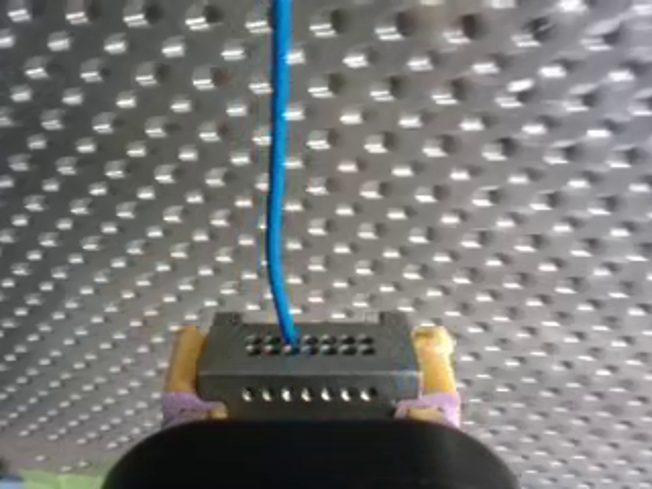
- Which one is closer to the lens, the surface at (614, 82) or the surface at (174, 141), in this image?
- The surface at (614, 82).
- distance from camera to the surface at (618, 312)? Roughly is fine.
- About 0.25 m.
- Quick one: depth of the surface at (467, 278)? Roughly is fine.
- About 0.25 m.
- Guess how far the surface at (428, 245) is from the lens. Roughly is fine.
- About 0.24 m.
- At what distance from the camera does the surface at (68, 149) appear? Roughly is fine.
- About 0.23 m.
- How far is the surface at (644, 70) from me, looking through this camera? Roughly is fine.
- About 0.19 m.
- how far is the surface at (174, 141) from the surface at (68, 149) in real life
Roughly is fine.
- About 0.04 m.
